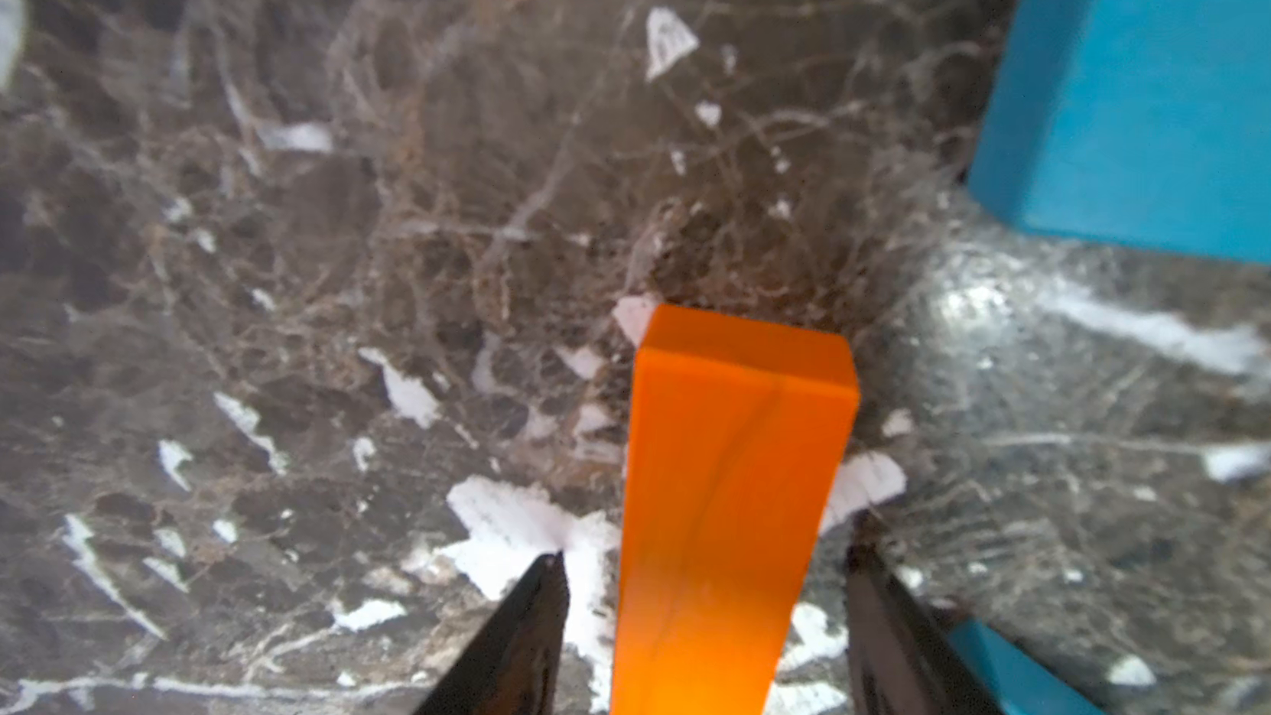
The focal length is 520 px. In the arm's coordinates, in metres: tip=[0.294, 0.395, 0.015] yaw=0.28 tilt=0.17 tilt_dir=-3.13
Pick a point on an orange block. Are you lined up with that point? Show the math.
Orange block: at (739, 527)
Where the gripper would land: (704, 584)
Error right in the picture: about 0.006 m
Error up in the picture: about 0.023 m
Picture right, in the arm's axes = (cos(yaw), sin(yaw)) = (cos(0.28), sin(0.28)) = (0.961, 0.276)
Picture up, in the arm's axes = (-sin(yaw), cos(yaw)) = (-0.276, 0.961)
Move = error right * picture right + error up * picture up = 0.006 * (0.961, 0.276) + 0.023 * (-0.276, 0.961) = (-0.001, 0.024) m
Goal = tip + move = (0.294, 0.395) + (-0.001, 0.024) = (0.293, 0.419) m
Length of the move = sqrt((-0.001)^2 + 0.024^2) = 0.024 m
Lined up (within 0.02 m)? 0.024 >= 0.02, so no
